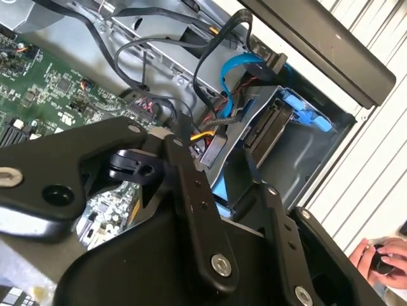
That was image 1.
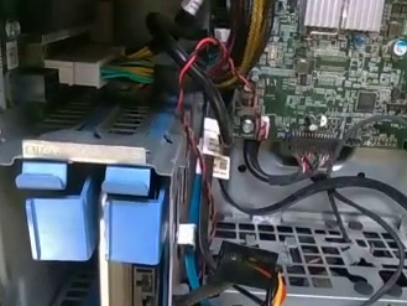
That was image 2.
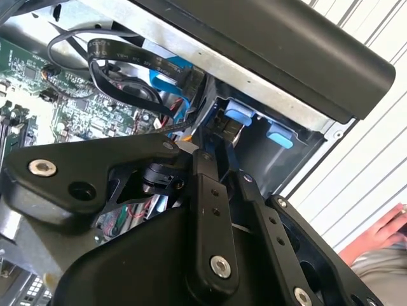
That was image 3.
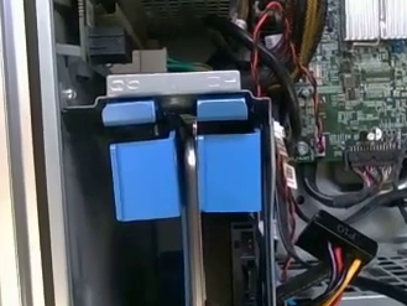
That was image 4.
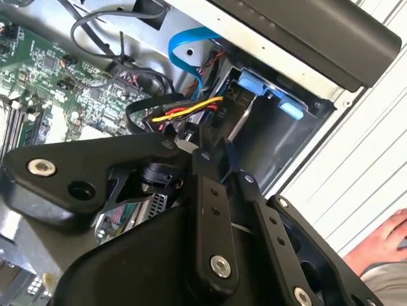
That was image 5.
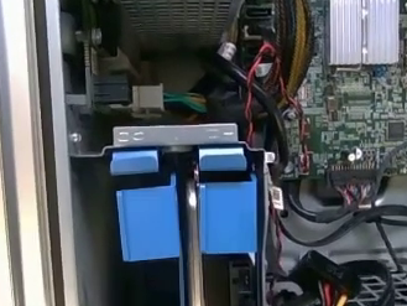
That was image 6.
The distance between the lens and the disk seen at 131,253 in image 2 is 18.9 cm.
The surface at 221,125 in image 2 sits 23.7 cm from the camera.
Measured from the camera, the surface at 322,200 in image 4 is 29.9 cm away.
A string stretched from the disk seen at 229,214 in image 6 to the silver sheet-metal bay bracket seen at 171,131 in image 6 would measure 3.6 cm.
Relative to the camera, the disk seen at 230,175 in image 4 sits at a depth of 16.4 cm.
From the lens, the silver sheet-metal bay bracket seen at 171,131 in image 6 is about 17.6 cm away.
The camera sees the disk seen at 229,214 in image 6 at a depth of 17.7 cm.
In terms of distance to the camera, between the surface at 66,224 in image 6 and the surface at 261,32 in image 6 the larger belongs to the surface at 261,32 in image 6.
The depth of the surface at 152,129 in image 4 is 16.5 cm.
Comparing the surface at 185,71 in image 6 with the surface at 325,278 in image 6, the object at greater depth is the surface at 185,71 in image 6.
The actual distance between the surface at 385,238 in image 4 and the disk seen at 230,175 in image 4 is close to 18.6 cm.
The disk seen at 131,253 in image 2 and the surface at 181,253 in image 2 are 6.7 cm apart.
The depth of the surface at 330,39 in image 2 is 29.4 cm.
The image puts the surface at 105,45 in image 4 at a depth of 18.0 cm.
